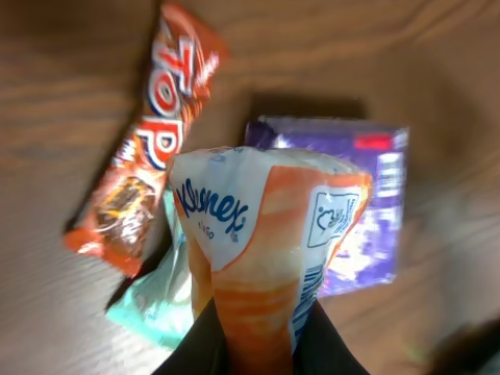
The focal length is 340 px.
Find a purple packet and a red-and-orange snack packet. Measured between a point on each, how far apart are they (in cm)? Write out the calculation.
Purple packet: pixel (367, 144), depth ≈ 24.9 cm
Red-and-orange snack packet: pixel (107, 234), depth ≈ 22.2 cm
Offset across the image ≈ 19.0 cm
Depth offset = 24.9 − 22.2 = 2.7 cm
Straight-line distance = √(offset across the image² + depth offset²) = √(19.0² + 2.7²) = 19.2 cm
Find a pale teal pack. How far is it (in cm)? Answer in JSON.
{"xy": [151, 310], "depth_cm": 22.3}
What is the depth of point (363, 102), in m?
0.310
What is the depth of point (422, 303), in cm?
38.2
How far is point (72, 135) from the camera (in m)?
0.219
